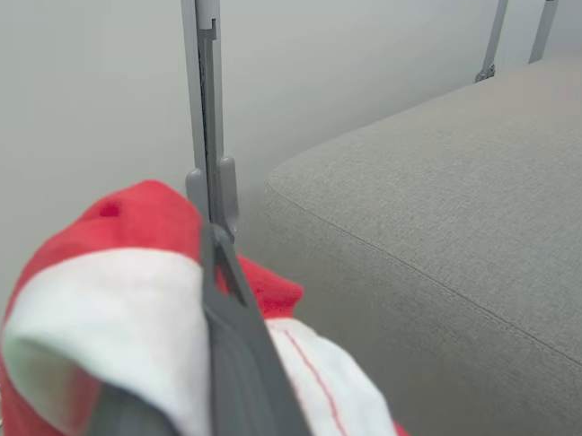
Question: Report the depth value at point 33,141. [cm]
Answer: 56.9

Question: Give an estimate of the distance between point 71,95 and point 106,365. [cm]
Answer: 63.2

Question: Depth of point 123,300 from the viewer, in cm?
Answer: 6.9

